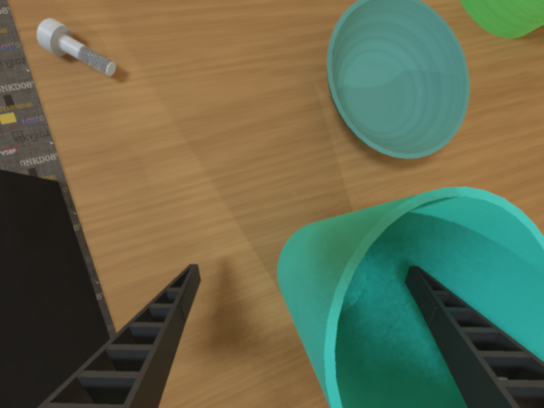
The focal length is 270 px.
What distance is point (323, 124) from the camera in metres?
0.177

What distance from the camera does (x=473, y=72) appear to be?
211 mm

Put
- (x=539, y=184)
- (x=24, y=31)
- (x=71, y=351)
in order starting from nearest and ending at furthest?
(x=24, y=31) < (x=539, y=184) < (x=71, y=351)

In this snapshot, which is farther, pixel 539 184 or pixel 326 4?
pixel 539 184

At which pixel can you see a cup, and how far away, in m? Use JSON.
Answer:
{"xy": [380, 303], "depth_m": 0.161}

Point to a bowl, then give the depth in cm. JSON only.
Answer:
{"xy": [398, 76], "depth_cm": 18.8}

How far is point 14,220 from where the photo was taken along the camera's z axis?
0.559 metres

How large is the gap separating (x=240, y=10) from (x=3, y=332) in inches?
24.50

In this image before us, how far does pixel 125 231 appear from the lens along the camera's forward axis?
0.146 metres

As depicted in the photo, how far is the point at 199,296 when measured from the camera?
0.508ft

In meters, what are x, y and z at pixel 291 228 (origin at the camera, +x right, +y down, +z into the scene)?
(0.012, 0.015, 0.170)

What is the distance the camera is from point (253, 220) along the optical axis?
164 millimetres

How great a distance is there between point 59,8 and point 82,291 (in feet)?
2.614

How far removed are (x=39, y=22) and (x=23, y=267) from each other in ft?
1.973

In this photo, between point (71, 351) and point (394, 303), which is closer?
point (394, 303)

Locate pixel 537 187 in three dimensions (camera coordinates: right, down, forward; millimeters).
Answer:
(224, -14, 224)

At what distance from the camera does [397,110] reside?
0.614 ft

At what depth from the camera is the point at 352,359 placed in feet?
0.428

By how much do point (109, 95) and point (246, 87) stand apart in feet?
0.252

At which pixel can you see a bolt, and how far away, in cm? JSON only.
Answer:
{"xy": [63, 43], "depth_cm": 13.2}
